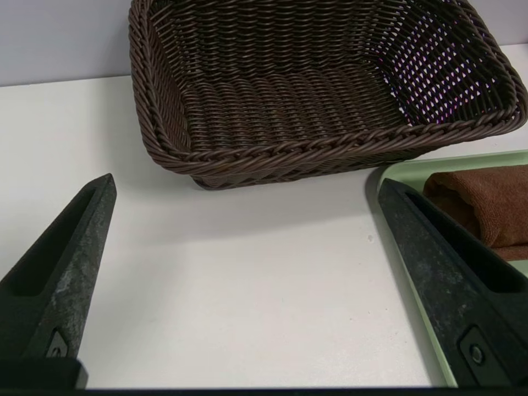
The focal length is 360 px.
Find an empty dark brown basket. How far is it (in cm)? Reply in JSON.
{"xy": [308, 87], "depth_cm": 38.7}
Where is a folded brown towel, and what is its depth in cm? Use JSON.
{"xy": [511, 204], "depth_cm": 26.5}
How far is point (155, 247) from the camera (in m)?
0.312
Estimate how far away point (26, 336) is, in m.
0.064
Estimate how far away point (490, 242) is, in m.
0.269
